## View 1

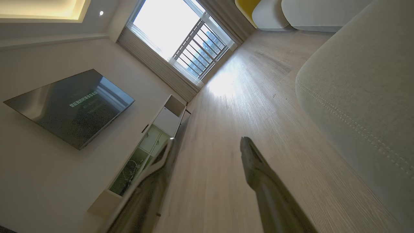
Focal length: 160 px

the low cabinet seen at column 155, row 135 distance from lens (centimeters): 185
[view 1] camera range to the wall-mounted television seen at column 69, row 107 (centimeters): 168
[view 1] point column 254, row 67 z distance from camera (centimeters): 178
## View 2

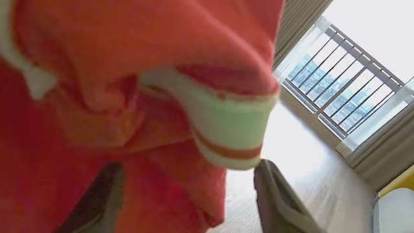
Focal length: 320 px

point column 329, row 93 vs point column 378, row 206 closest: point column 378, row 206
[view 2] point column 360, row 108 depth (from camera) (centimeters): 352
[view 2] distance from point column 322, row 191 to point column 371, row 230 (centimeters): 42
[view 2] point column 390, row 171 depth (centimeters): 325
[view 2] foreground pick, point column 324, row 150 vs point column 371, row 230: point column 371, row 230
